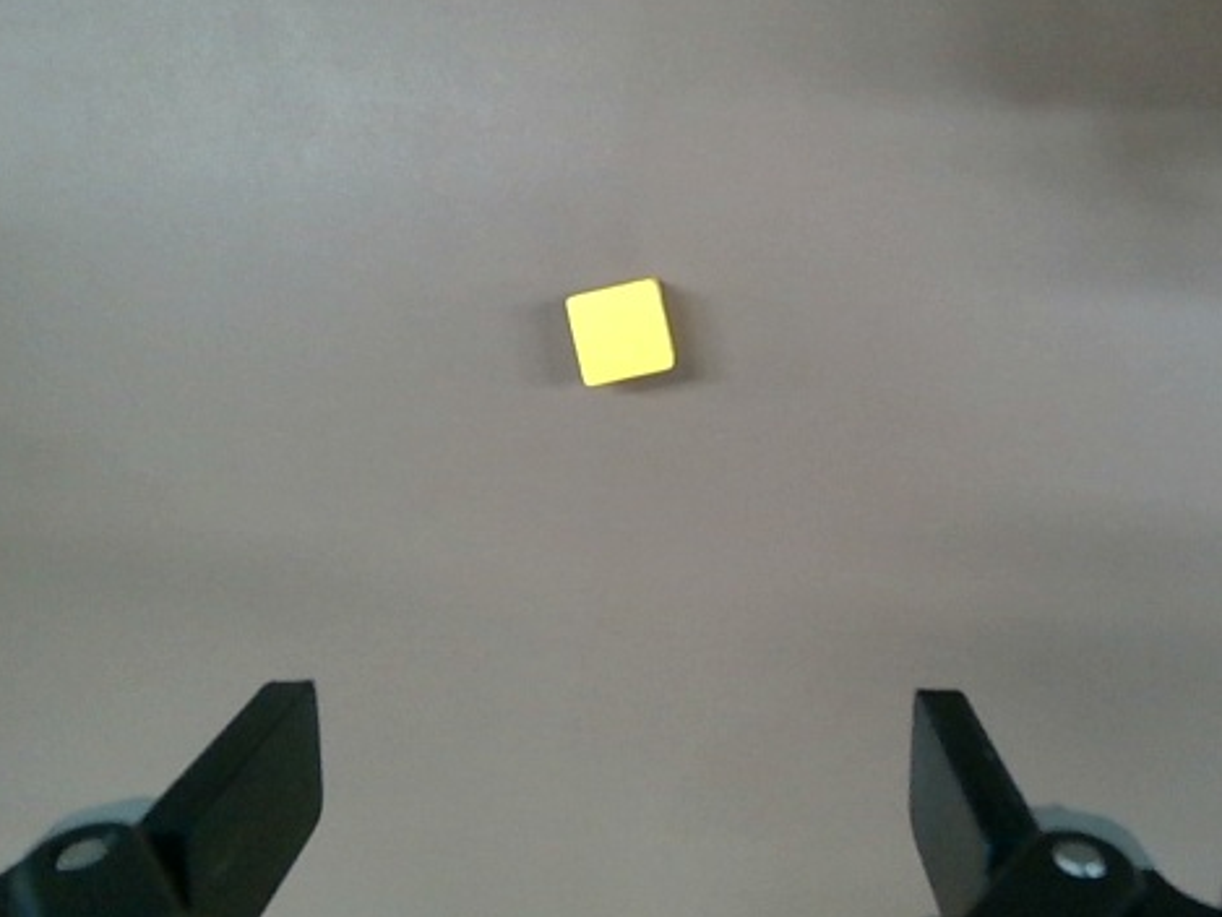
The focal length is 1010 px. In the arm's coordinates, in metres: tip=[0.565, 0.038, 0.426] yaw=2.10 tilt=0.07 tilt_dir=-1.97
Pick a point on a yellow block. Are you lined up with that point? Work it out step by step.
Yellow block: at (618, 324)
Spot straight below the gripper: (698, 406)
Gap right in the picture ≈ -0.041 m
Gap up in the picture ≈ 0.051 m
Picture right, in the arm's axes = (cos(yaw), sin(yaw)) = (cos(2.10), sin(2.10)) = (-0.505, 0.863)
Picture up, in the arm's axes = (-sin(yaw), cos(yaw)) = (-0.863, -0.505)
Move = gap right × picture right + gap up × picture up = -0.041 × (-0.505, 0.863) + 0.051 × (-0.863, -0.505) = (-0.023, -0.061) m
Target = tip + move = (0.565, 0.038) + (-0.023, -0.061) = (0.542, -0.023) m
Length of the move = √((-0.023)² + (-0.061)²) = 0.065 m
Lined up (within 0.02 m)? 0.065 ≥ 0.02, so no
